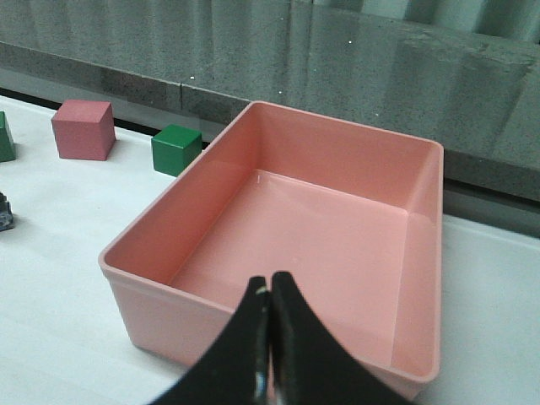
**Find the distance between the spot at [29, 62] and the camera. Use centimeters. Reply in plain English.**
From the viewpoint of this photo, the spot at [29, 62] is 63.6 cm away.

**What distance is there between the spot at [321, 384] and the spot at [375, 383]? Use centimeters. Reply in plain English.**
A string stretched from the spot at [321, 384] to the spot at [375, 383] would measure 0.8 cm.

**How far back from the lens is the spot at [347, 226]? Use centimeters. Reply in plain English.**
The z-distance from the camera to the spot at [347, 226] is 50.5 cm.

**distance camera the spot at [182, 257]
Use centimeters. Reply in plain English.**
The estimated depth of the spot at [182, 257] from the camera is 42.6 cm.

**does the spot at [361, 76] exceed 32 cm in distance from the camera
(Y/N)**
Y

